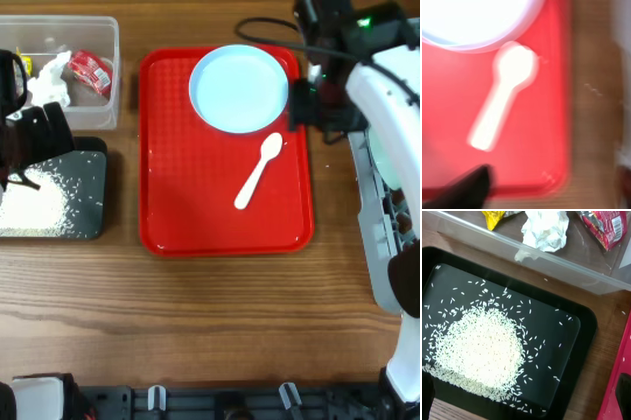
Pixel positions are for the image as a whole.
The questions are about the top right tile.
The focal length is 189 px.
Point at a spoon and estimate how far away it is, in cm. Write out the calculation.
Pixel: (501, 99)
Edges: (486, 151), (522, 45)
Apparent size = √((522 - 486)² + (151 - 45)²) = 112 px
Real size ≈ 16.0 cm
Distance from the camera = focal length × real size / apparent size = 189 × 16.0 / 112 = 27.0 cm
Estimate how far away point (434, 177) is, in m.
0.293
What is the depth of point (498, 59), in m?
0.242
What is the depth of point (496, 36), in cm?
22.6
